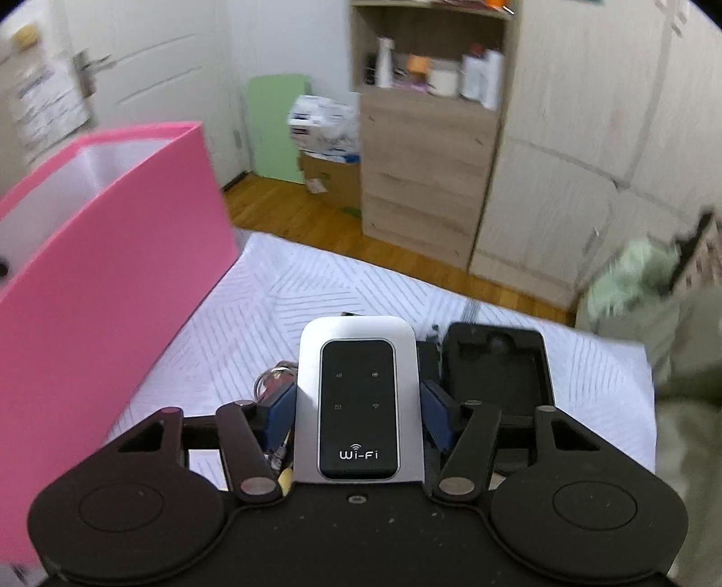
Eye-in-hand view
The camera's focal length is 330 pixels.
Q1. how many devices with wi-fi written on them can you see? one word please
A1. one

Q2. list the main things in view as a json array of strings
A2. ["pink box", "white and black wi-fi device", "black tray-like case", "metal ring", "white patterned cloth", "wooden shelf unit", "pale cabinet", "white door", "cardboard box", "gripper"]

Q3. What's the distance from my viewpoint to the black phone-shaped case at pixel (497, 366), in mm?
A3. 171

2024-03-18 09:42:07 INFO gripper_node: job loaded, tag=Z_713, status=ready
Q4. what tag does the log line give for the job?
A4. the job's tag is Z_713.

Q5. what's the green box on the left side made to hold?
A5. that box is pink, not green

